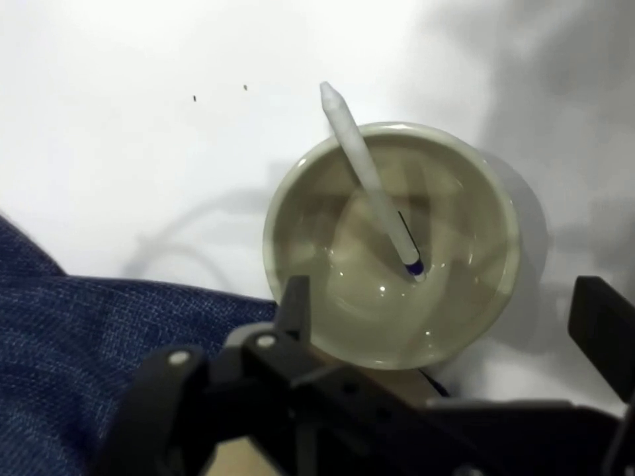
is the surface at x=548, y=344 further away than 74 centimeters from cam No.
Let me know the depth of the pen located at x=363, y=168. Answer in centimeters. Roughly 22.8 centimeters.
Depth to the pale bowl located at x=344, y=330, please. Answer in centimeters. Roughly 28.5 centimeters.
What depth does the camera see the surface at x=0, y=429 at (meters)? Roughly 0.322 meters.
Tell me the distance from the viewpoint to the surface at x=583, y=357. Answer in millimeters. Roughly 305 millimeters.
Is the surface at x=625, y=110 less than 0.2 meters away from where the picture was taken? No.
